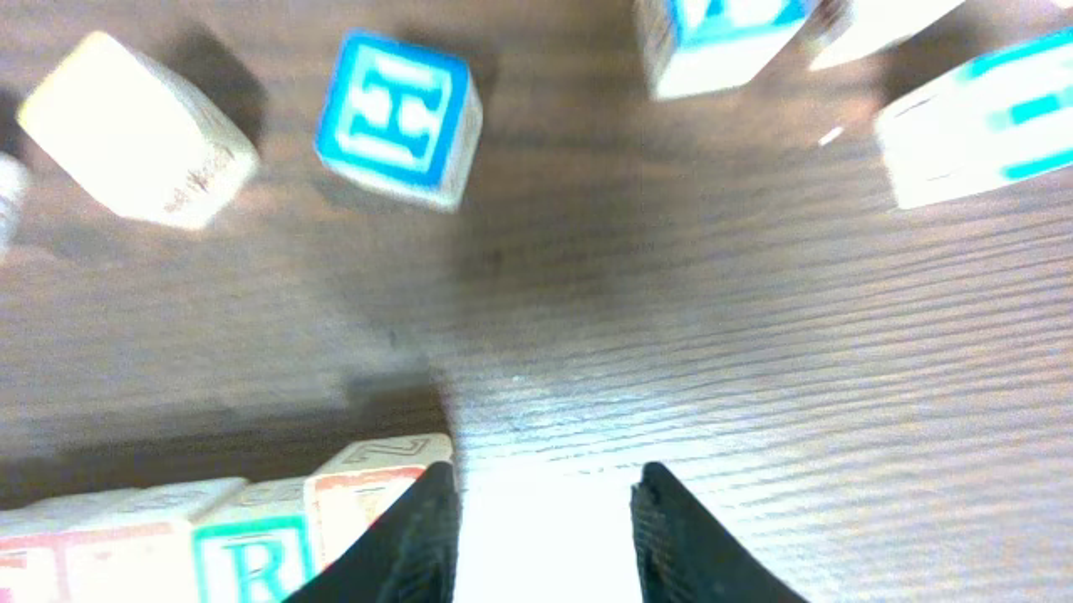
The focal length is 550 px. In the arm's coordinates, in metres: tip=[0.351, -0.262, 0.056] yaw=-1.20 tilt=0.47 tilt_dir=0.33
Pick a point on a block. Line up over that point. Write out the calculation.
Block: at (128, 126)
Going straight down, the gripper lands at: (532, 419)
Offset right in the picture ≈ -0.097 m
Offset up in the picture ≈ 0.074 m
Picture right, in the arm's axes = (cos(yaw), sin(yaw)) = (cos(-1.20), sin(-1.20)) = (0.362, -0.932)
Picture up, in the arm's axes = (-sin(yaw), cos(yaw)) = (0.932, 0.362)
Move = offset right × picture right + offset up × picture up = -0.097 × (0.362, -0.932) + 0.074 × (0.932, 0.362) = (0.034, 0.117) m
Goal = tip + move = (0.351, -0.262) + (0.034, 0.117) = (0.385, -0.145) m
Length of the move = √(0.034² + 0.117²) = 0.122 m
Lined up to begin with (within 0.02 m)? 0.122 ≥ 0.02, so no
